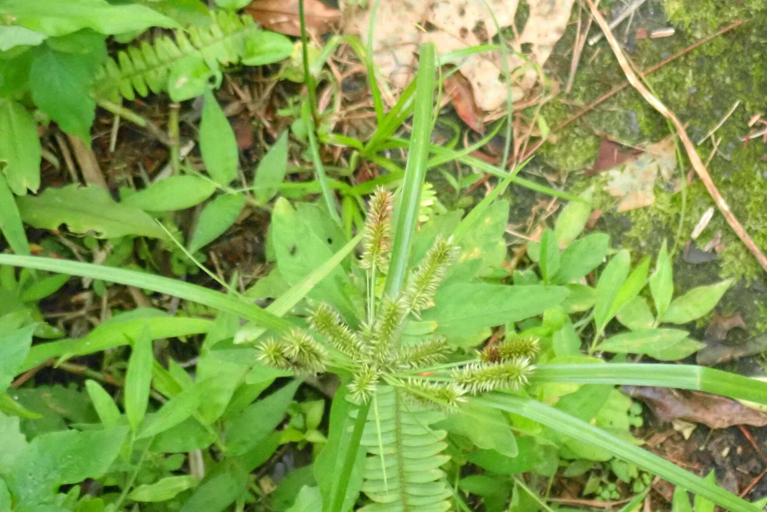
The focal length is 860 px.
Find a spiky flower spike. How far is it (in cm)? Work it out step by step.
Position in the image: (377, 231)
Endpoints: (374, 266), (383, 187)
Size in pixels = √((383 - 374)² + (266 - 187)²) = 80 px
True size ≈ 3.0 cm
Distance = focal length × true size / size in pixels = 860 × 3.0 / 80 = 32.2 cm
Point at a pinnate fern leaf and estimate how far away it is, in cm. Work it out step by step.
Position in the image: (188, 56)
Endpoints: (95, 81), (284, 36)
Size in pixels = √((284 - 95)² + (81 - 36)²) = 194 px
True size ≈ 10.9 cm
Distance = focal length × true size / size in pixels = 860 × 10.9 / 194 = 48.3 cm
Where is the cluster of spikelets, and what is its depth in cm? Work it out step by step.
Position in the image: (386, 329)
Endpoints: (311, 312), (531, 369)
Size in pixels = √((531 - 311)² + (369 - 312)²) = 227 px
True size ≈ 8.5 cm
Distance = focal length × true size / size in pixels = 860 × 8.5 / 227 = 32.2 cm
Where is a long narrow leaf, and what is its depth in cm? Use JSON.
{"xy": [655, 466], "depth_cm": 32.6}
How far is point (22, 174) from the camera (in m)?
0.45
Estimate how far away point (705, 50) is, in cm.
53.2
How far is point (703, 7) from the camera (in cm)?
53.3
